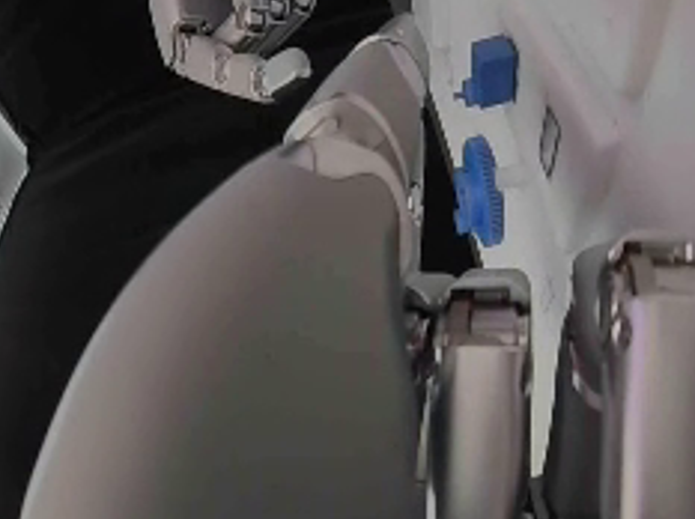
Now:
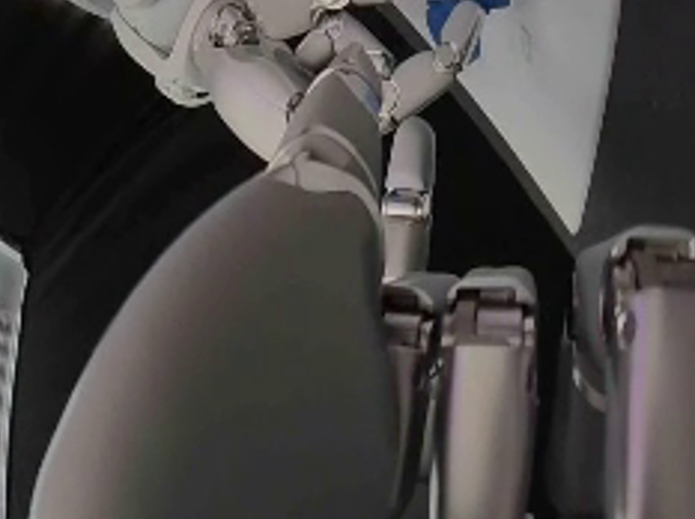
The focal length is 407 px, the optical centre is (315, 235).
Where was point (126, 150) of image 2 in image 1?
[151, 95]
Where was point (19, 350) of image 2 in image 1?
[1, 237]
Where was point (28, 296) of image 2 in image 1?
[23, 190]
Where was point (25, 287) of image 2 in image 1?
[22, 181]
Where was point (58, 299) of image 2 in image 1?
[54, 208]
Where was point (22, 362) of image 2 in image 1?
[1, 250]
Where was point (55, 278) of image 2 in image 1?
[54, 186]
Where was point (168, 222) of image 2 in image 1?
[170, 187]
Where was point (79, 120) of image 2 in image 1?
[112, 47]
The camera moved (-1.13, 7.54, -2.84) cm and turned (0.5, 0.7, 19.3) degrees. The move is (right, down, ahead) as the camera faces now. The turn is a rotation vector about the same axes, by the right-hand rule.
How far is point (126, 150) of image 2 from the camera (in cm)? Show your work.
In image 1: (151, 95)
Lens distortion: too large to triangulate
Depth by eye ≈ 135.2 cm
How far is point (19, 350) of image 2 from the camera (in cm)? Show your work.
In image 1: (1, 237)
Lens distortion: too large to triangulate
Depth by eye ≈ 137.9 cm
